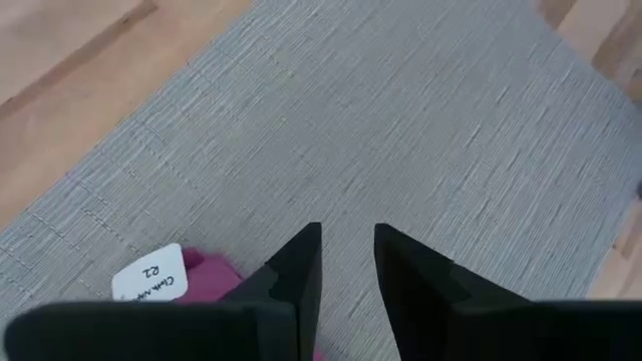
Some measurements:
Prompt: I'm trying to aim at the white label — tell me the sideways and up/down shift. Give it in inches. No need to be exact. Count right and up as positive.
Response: (-5, -3)

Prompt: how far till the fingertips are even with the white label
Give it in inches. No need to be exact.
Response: 3

